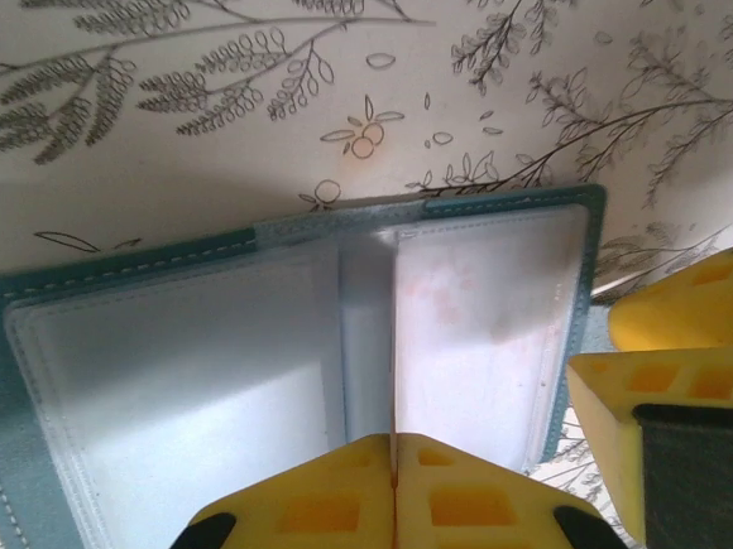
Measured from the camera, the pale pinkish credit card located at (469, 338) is 13.7 centimetres away.
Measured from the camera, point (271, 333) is 12.0 centimetres away.
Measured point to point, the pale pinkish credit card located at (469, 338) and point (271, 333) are 5.5 centimetres apart.
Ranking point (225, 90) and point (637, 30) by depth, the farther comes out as point (637, 30).
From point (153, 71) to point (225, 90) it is 1.3 centimetres.
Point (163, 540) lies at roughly 13.4 centimetres from the camera.
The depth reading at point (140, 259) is 10.6 centimetres.
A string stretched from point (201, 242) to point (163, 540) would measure 8.5 centimetres.
